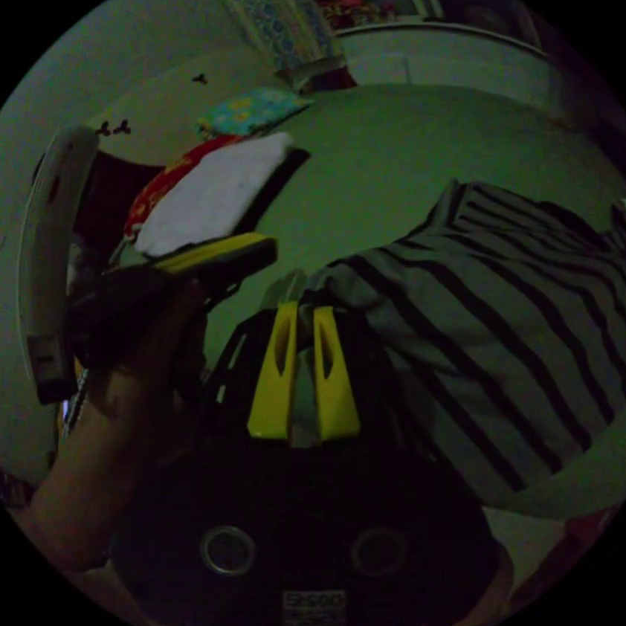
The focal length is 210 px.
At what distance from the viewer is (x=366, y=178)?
1.039 ft

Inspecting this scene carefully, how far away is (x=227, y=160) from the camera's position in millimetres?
405

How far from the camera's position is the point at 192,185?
15.66 inches

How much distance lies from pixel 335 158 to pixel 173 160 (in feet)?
3.075

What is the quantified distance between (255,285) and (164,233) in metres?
0.273

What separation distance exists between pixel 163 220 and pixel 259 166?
24.4 centimetres

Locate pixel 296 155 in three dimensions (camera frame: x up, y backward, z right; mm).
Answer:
(383, -426, -40)

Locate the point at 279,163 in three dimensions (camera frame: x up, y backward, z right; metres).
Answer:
(0.315, -0.375, -0.069)

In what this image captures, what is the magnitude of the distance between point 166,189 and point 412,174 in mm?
776

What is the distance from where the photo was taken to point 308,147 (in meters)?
0.472

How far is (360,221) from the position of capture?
273mm

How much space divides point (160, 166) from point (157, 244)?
0.743 metres

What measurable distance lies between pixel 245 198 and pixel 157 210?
258mm

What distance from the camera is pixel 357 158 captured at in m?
0.360

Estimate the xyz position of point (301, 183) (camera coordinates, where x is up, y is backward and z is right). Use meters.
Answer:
(0.260, -0.375, -0.023)

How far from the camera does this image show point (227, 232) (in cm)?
32.2

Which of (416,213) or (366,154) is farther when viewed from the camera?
(366,154)

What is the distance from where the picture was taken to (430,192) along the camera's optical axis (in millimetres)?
252

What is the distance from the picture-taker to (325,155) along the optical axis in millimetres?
410
